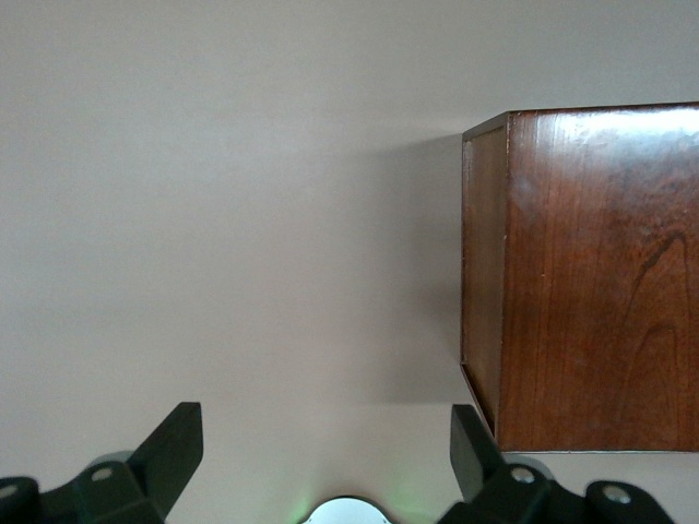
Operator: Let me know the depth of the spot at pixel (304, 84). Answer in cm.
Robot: 58
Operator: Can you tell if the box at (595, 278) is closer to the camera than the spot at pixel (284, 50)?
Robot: yes
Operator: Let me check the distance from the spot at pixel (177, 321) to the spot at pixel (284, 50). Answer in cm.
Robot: 43
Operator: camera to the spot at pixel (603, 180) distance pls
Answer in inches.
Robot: 15
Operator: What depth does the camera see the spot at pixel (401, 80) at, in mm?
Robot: 574
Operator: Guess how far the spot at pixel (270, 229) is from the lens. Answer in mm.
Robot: 627
